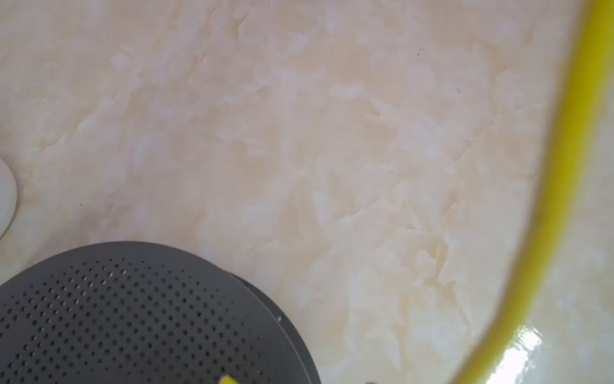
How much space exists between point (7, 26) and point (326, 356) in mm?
377

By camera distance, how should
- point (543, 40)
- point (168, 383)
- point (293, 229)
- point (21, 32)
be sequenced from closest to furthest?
point (168, 383)
point (293, 229)
point (543, 40)
point (21, 32)

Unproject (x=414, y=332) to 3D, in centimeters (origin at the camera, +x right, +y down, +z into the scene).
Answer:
(6.6, 8.1, 20.2)

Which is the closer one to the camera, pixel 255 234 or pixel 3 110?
pixel 255 234

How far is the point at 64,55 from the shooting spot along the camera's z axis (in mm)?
285

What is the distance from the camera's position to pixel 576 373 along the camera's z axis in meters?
0.191

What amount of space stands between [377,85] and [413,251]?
0.120m

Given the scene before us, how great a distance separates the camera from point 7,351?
0.478ft

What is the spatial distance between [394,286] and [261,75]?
178 mm

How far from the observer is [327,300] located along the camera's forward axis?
210mm

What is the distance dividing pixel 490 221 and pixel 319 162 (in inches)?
4.72

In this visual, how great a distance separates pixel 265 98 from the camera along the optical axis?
26.1 cm

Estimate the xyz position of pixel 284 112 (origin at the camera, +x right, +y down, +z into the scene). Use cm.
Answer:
(-1.8, -5.5, 25.6)

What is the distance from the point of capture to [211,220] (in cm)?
23.2

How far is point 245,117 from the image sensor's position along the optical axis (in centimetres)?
25.6

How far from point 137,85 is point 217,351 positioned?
0.217 metres

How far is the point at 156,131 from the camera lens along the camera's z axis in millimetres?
257

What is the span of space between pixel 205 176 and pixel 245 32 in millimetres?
121

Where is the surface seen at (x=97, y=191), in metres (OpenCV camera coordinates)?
(-0.155, 0.000, 0.243)

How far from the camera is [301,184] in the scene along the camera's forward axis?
237mm

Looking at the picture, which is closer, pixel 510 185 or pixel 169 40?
pixel 510 185

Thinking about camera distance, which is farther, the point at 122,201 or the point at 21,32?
the point at 21,32

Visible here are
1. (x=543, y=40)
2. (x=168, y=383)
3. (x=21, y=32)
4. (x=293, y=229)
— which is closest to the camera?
(x=168, y=383)
